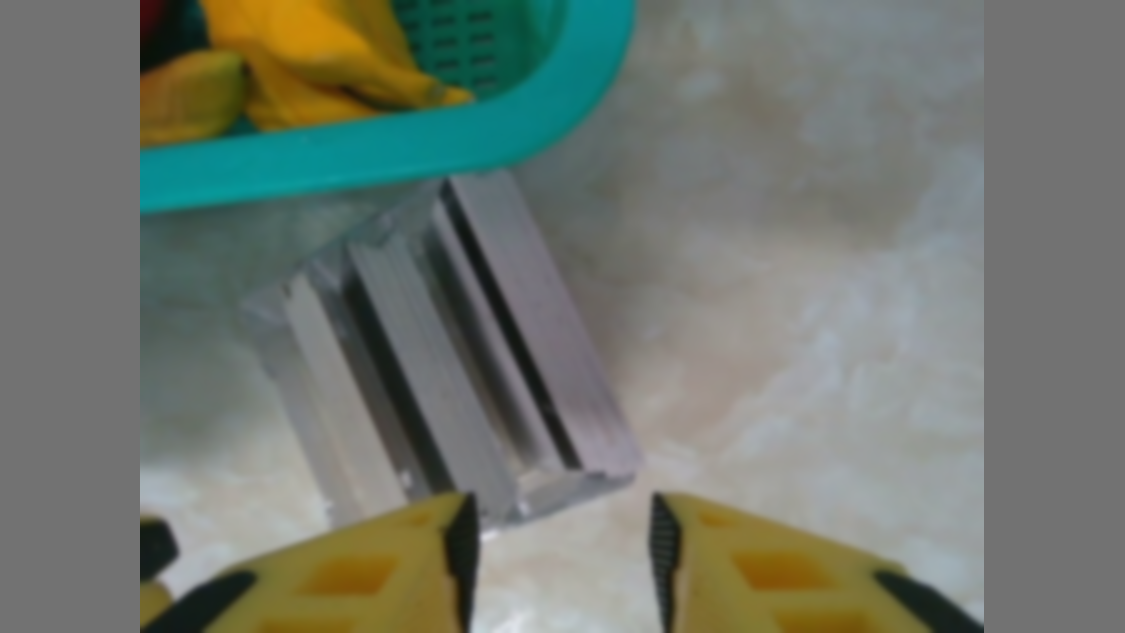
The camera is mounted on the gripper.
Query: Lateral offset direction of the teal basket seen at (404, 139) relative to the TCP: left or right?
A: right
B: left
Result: B
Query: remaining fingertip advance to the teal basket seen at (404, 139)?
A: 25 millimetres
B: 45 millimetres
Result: B
